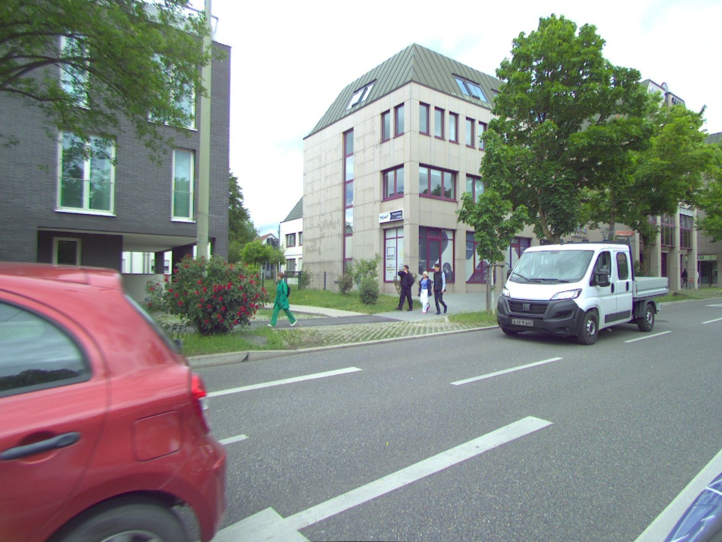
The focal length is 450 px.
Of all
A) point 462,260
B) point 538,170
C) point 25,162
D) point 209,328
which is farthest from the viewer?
point 462,260

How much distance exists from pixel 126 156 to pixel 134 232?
262 cm

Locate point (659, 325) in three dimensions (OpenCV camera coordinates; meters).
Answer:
(8.15, 1.44, 12.26)

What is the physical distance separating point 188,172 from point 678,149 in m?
21.7

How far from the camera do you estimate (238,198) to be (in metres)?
62.9

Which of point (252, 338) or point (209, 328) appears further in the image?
point (209, 328)

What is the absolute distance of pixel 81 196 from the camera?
49.9 feet

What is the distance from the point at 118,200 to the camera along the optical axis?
15.6 metres

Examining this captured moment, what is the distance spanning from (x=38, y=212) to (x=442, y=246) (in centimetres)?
1872

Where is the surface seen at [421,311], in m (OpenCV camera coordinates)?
(2.26, 1.47, 16.83)

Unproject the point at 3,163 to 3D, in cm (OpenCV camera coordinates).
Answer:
(-1104, -319, 1379)

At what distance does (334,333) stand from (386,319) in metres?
4.47

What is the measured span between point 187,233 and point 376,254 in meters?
8.96

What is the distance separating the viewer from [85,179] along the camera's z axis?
50.2 ft

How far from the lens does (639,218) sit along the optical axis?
83.1 feet

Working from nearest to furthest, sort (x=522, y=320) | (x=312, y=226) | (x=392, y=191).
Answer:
(x=522, y=320), (x=392, y=191), (x=312, y=226)

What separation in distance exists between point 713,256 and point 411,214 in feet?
123

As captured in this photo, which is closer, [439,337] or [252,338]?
[252,338]

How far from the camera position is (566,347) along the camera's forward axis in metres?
8.82

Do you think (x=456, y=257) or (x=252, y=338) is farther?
(x=456, y=257)

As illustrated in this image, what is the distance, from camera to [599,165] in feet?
59.5

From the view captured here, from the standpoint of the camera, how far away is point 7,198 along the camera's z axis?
13859 millimetres

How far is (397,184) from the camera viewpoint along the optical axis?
25075 millimetres
